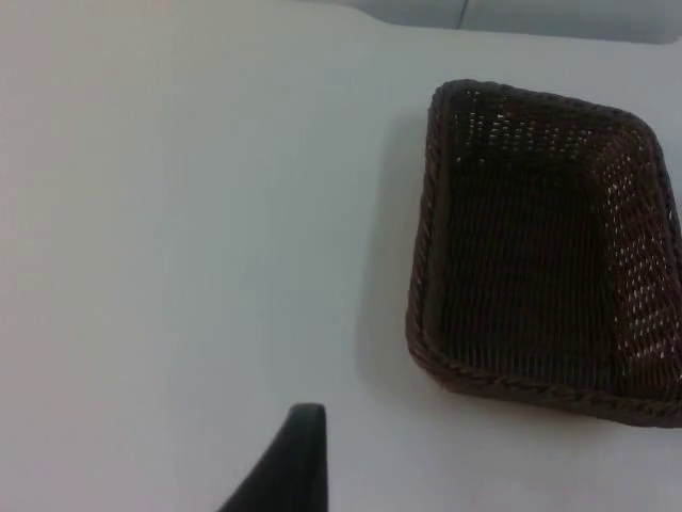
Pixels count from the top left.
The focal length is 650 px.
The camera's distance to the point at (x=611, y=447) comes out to 45.1 centimetres.
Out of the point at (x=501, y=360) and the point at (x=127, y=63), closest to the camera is the point at (x=501, y=360).
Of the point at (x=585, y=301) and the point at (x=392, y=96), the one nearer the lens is the point at (x=585, y=301).
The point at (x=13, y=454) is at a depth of 38.4 centimetres.
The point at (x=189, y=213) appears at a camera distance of 51.0 centimetres.
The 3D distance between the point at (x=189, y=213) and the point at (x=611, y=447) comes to 35.0 centimetres.
